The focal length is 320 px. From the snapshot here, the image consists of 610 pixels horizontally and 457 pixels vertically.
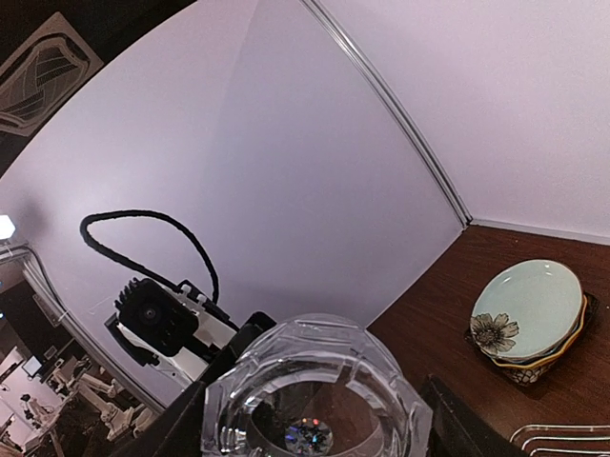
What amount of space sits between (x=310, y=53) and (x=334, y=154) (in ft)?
0.899

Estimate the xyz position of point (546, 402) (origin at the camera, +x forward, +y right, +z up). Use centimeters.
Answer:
(32.4, 33.6, -24.9)

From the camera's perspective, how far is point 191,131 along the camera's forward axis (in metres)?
0.697

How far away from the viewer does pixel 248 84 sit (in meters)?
0.719

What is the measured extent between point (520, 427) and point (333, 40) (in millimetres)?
921

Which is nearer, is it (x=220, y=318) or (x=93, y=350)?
(x=220, y=318)

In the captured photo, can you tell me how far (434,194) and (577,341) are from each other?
58.3cm

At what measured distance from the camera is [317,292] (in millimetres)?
806

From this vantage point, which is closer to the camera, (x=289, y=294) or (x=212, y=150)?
(x=212, y=150)

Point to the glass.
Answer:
(319, 394)

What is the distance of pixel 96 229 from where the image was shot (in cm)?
65.7

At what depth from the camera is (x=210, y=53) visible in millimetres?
687

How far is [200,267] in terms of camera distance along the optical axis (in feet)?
2.392

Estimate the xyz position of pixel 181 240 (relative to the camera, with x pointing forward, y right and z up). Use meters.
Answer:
(0.713, -0.297, -0.033)

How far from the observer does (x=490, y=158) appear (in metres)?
0.647

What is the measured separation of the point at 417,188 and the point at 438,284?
273 millimetres

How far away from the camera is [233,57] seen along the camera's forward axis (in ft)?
2.304

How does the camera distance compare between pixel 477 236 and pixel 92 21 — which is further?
pixel 92 21
